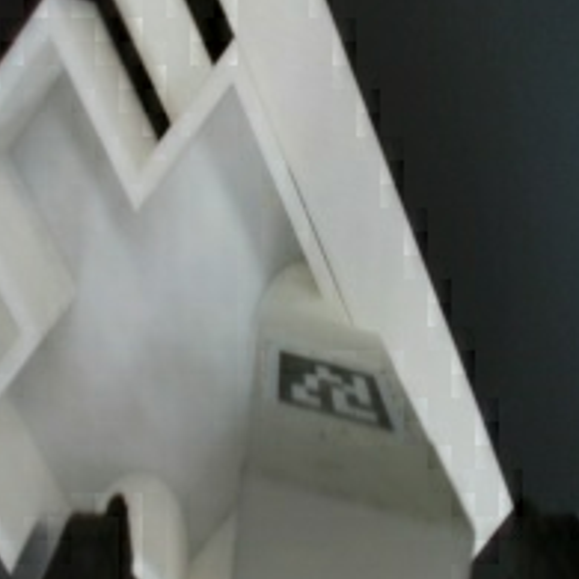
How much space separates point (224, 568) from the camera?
145 mm

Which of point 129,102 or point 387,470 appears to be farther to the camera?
point 129,102

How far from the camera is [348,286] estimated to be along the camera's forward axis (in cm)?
12.4

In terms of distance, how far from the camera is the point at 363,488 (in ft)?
0.206

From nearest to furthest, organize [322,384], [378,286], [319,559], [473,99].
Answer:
[319,559]
[322,384]
[378,286]
[473,99]

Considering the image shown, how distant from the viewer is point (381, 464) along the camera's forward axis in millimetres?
68

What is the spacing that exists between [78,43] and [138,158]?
2.0cm

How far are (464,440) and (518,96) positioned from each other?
0.209 ft

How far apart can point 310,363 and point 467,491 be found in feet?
0.220

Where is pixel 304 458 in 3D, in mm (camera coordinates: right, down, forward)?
(2, 13, 65)

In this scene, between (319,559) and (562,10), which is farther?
(562,10)

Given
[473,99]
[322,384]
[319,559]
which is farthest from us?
[473,99]

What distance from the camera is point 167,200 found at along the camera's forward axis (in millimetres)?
145

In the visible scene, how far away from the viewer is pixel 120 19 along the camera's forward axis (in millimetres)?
138

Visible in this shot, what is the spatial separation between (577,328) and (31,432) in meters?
0.183

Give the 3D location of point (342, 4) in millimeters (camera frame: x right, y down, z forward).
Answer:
(16, -48, 140)

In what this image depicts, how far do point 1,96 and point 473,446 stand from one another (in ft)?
0.438

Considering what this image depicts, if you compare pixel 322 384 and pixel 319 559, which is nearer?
pixel 319 559

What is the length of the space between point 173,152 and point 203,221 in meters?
0.029

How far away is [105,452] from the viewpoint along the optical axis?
156mm

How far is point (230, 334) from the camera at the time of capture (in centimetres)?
15.2

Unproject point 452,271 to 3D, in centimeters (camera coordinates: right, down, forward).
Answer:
(5.4, -0.3, 15.4)

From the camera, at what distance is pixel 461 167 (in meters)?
0.149
